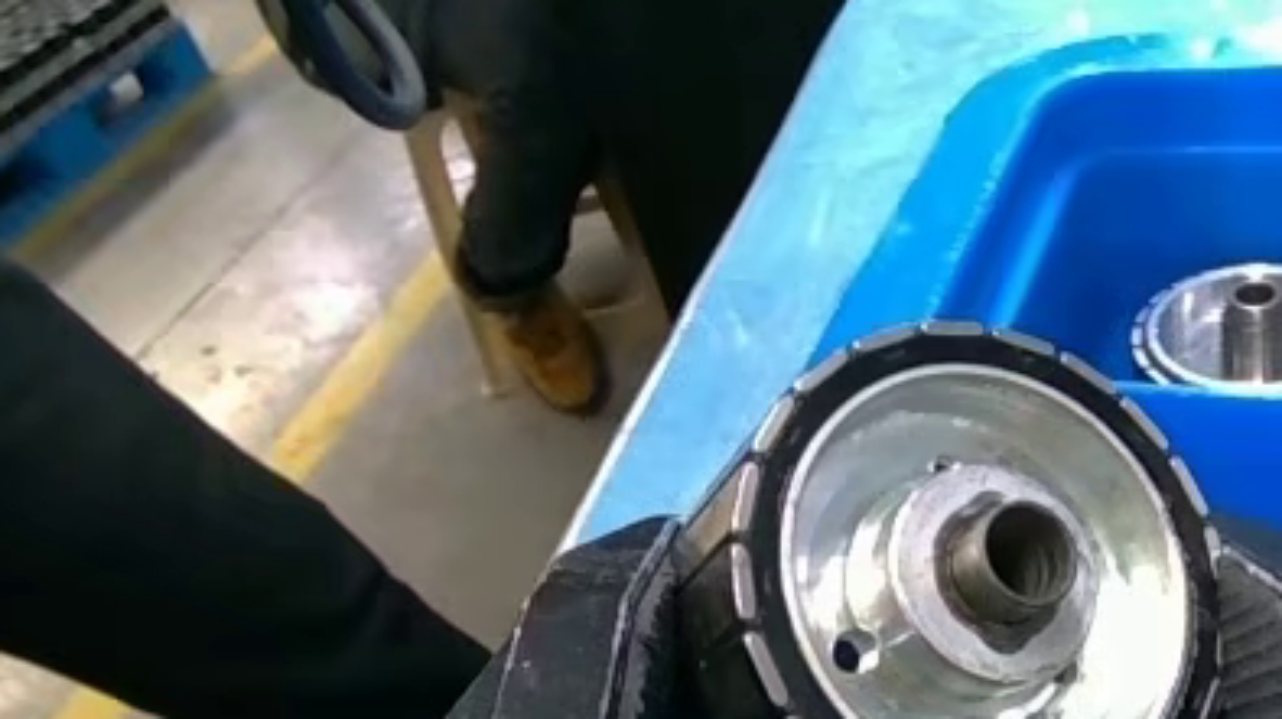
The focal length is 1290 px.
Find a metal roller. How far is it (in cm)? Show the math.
Pixel: (948, 610)
Opposite edges: (681, 600), (1214, 582)
Apparent size = sqrt((1214 - 681)^2 + (600 - 582)^2) = 533 px
Real size: about 3.7 cm
Depth = focal length * real size / apparent size = 1290 * 3.7 / 533 = 9.0 cm
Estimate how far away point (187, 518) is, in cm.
61.8
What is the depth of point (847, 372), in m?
0.09
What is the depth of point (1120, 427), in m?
0.09
